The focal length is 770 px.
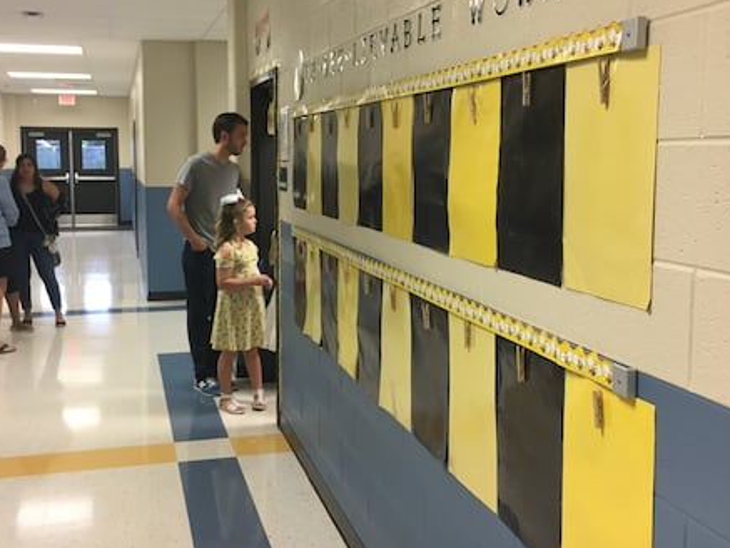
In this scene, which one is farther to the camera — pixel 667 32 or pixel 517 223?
pixel 517 223

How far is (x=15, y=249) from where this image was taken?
19.6 ft

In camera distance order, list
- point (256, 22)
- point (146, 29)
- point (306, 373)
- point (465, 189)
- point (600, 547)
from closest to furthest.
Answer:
point (600, 547) → point (465, 189) → point (306, 373) → point (256, 22) → point (146, 29)

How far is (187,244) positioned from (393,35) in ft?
7.75

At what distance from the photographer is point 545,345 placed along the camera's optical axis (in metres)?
1.50

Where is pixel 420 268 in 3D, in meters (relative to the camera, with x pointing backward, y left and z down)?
(-2.11, -0.15, -0.02)

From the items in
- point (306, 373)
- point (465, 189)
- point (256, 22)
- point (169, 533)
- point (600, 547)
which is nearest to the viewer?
point (600, 547)

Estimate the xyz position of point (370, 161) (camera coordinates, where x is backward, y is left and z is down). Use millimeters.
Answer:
(-2439, -16, -360)

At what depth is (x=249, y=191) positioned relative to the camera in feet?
15.6

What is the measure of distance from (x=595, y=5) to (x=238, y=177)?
10.4ft

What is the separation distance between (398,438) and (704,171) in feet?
4.79

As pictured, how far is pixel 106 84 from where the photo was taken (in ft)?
40.0

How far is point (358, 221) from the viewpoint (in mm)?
2583

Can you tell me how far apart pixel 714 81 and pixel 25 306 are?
234 inches

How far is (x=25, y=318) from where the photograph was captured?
20.0ft

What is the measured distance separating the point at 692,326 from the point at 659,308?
0.23 feet

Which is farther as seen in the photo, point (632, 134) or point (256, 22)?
point (256, 22)

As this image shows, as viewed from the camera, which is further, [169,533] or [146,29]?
[146,29]

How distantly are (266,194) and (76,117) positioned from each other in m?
11.6

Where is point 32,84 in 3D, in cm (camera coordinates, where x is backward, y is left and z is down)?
(-1236, 547, -312)

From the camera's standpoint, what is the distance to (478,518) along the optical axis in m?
1.83

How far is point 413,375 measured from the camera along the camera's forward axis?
217cm

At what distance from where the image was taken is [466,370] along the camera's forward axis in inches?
72.5
